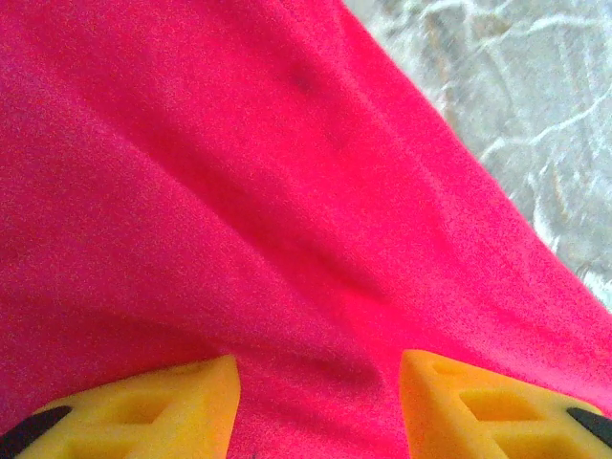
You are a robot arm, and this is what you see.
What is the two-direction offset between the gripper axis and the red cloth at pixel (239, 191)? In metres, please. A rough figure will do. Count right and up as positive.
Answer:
(-0.02, 0.04)
